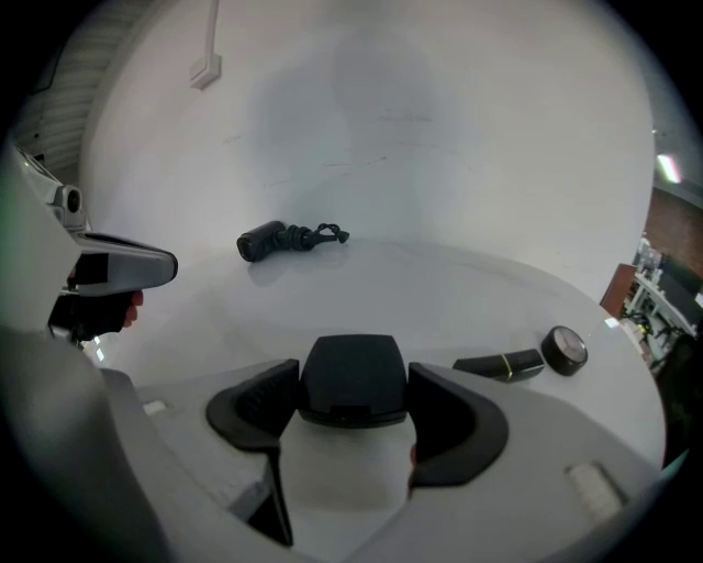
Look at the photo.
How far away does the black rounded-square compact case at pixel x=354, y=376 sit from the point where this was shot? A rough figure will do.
Maybe 10 cm.
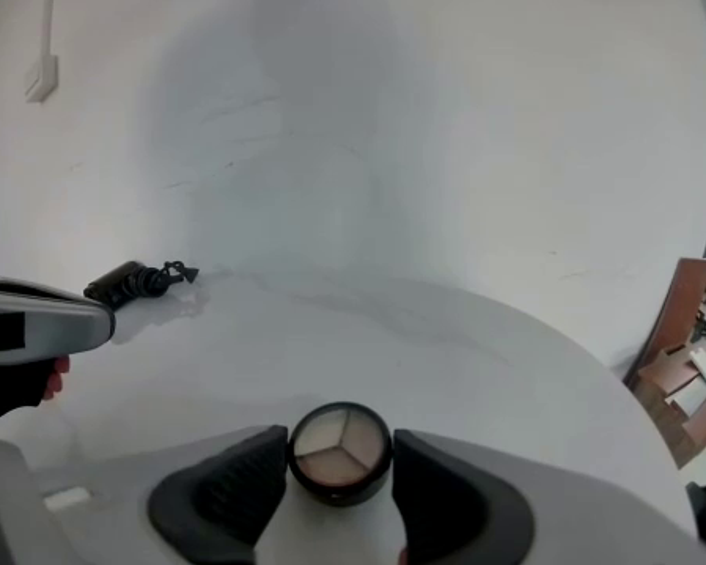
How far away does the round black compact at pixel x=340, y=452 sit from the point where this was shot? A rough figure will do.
Maybe 9 cm.
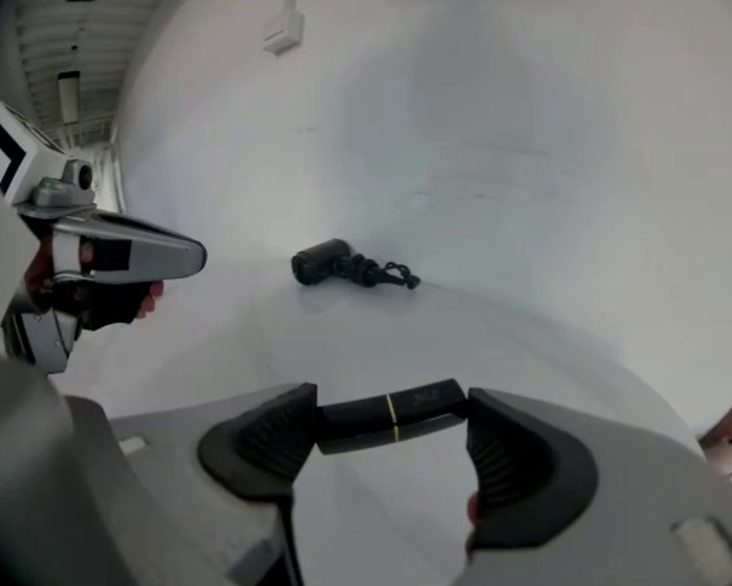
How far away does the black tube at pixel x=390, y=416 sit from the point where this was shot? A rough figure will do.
Maybe 9 cm.
